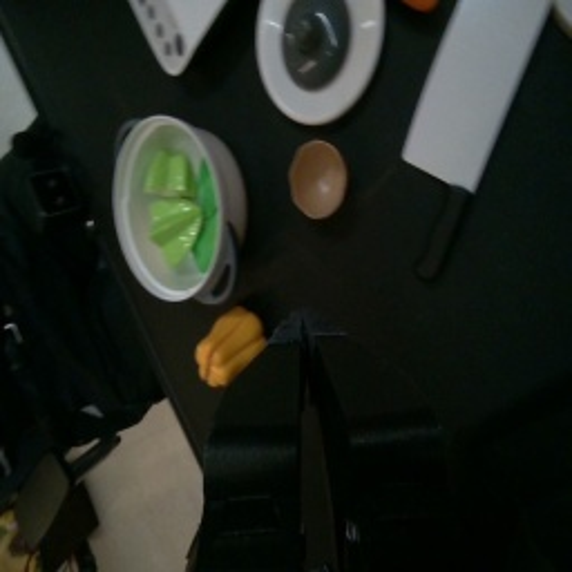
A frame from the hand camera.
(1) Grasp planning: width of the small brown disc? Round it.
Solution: 0.05 meters
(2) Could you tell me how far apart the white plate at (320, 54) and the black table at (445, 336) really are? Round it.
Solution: 0.19 meters
